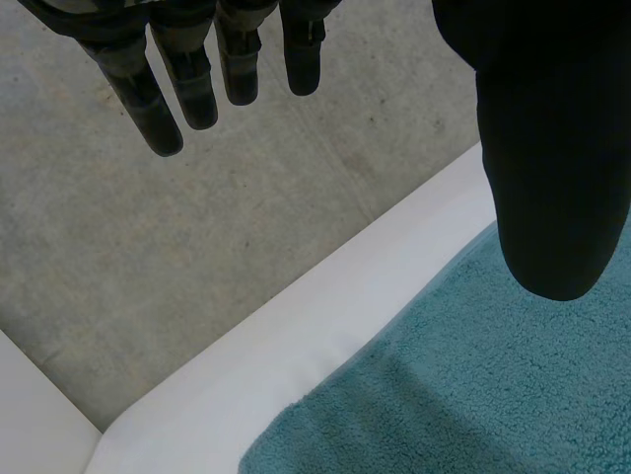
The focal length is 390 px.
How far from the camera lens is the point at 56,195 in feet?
1.871

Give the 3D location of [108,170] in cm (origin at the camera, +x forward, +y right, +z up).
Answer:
(58.7, -31.6, 10.7)

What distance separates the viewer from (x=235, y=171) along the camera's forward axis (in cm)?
63.7

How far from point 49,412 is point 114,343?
12.0 centimetres

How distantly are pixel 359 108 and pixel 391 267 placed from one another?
1.098 ft

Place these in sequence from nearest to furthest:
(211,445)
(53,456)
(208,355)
1. (211,445)
2. (53,456)
3. (208,355)

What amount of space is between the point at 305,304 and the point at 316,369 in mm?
171

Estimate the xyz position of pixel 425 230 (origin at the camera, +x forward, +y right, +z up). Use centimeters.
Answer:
(52.3, 14.7, 1.3)

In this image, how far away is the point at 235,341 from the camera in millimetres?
592

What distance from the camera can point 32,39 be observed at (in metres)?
0.546

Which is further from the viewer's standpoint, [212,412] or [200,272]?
[200,272]

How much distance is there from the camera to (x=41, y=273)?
1.885 feet

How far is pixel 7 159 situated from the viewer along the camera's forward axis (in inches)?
21.66

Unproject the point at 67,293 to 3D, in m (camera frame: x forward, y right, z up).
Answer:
(0.586, -0.380, -0.082)

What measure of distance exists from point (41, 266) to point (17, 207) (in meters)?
0.091

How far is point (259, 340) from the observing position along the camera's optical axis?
0.534 metres

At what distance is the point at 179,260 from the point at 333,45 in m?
0.445

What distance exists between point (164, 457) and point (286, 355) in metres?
0.165

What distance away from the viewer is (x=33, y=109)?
1.814 feet

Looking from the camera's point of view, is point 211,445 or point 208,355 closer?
point 211,445

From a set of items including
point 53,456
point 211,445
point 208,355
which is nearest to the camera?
point 211,445

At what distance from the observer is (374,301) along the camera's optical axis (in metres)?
0.435

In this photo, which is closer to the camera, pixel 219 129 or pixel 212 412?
pixel 212 412
